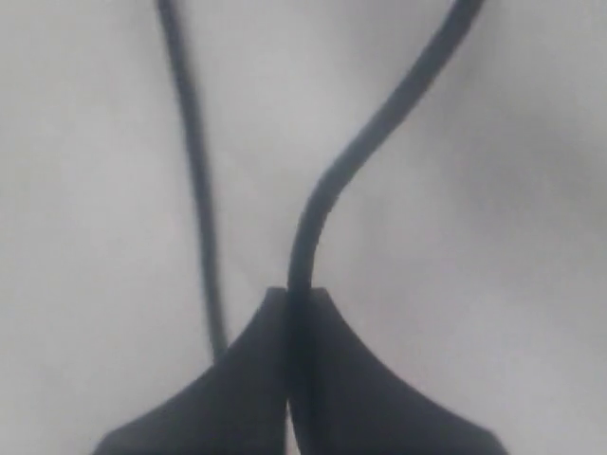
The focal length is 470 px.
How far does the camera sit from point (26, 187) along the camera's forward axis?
0.204 meters

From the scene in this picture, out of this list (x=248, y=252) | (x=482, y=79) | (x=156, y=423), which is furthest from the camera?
(x=248, y=252)

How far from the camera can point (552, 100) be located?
0.483 feet

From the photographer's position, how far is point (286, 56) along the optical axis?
0.541ft

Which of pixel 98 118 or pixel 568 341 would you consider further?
pixel 98 118

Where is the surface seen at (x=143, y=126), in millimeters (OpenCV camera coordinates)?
(-62, -31, 184)

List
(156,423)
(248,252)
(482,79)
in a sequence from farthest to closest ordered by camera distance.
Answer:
(248,252) > (482,79) > (156,423)

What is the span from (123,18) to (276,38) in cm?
6.2

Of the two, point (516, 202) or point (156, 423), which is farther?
point (516, 202)

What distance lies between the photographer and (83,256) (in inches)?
7.91

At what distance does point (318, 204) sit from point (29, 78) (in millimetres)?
133

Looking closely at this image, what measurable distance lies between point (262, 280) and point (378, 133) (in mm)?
70

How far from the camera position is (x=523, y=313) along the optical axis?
157 millimetres

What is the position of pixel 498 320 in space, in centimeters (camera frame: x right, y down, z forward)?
(6.7, 3.9, 15.9)

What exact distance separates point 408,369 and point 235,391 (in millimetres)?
116

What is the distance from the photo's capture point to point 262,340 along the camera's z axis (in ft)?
0.286

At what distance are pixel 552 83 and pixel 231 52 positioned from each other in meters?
0.107

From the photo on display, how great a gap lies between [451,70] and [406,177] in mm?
37

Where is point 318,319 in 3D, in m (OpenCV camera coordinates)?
(0.003, 0.023, 0.097)

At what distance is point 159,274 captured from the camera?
0.192 metres

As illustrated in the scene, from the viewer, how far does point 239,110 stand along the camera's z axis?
172mm

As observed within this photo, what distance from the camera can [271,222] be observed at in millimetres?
175
